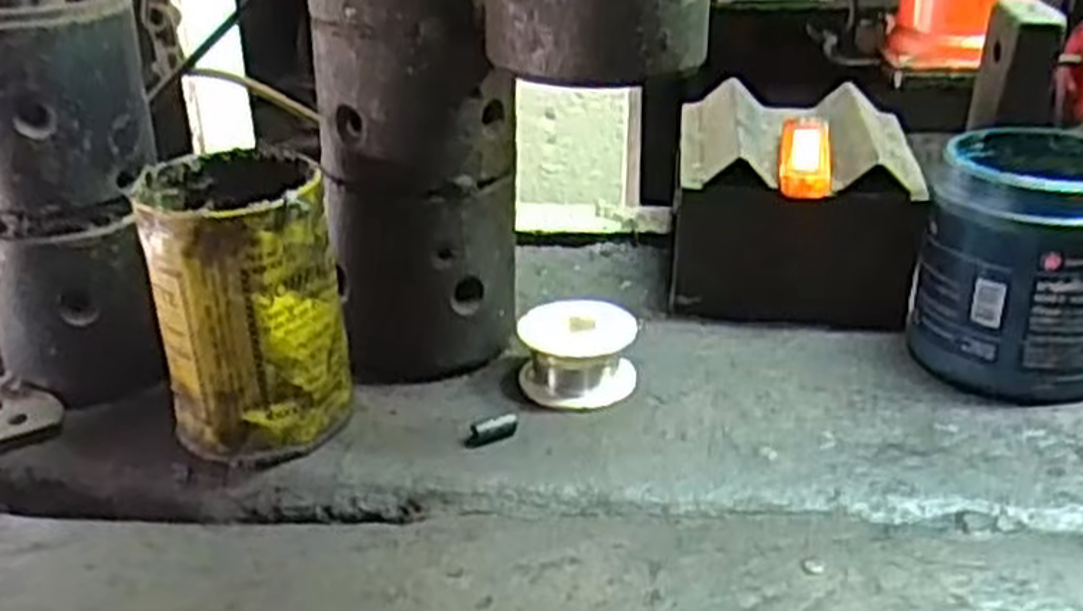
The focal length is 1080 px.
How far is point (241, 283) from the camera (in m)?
0.421
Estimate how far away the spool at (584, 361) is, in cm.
49.5
